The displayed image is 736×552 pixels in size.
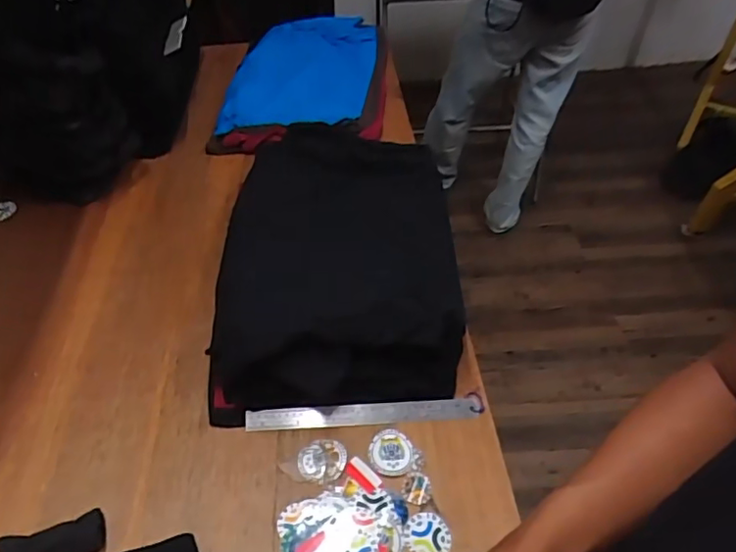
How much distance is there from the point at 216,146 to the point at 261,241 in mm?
393

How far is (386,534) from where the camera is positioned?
2.242ft

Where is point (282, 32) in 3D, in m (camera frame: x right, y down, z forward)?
(-0.224, -0.635, 1.462)

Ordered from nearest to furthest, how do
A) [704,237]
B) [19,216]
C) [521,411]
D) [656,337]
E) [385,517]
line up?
[385,517], [19,216], [521,411], [656,337], [704,237]

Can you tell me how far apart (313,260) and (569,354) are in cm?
122.5

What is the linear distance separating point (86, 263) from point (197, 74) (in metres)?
0.59

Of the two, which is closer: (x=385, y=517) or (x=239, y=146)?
(x=385, y=517)

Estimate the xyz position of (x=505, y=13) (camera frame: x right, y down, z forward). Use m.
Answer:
(0.399, -0.770, 1.685)

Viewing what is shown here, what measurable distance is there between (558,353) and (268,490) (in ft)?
4.39

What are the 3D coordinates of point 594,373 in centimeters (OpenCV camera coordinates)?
(70.2, 30.3, 179.0)

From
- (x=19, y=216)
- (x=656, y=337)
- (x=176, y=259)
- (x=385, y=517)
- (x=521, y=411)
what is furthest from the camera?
(x=656, y=337)

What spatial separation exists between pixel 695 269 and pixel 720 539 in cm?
186.1

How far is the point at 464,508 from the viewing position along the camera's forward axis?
0.72 metres

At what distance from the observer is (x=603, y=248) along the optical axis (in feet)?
7.16

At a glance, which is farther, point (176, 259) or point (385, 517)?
point (176, 259)

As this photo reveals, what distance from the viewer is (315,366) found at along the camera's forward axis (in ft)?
2.42

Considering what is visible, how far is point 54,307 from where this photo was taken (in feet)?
3.00

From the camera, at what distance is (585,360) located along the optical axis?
71.90 inches

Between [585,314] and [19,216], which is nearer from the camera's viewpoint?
[19,216]

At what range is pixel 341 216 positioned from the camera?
97.0 centimetres

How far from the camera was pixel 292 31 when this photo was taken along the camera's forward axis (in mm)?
1450

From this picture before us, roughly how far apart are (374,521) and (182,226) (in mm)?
636

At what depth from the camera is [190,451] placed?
0.76m
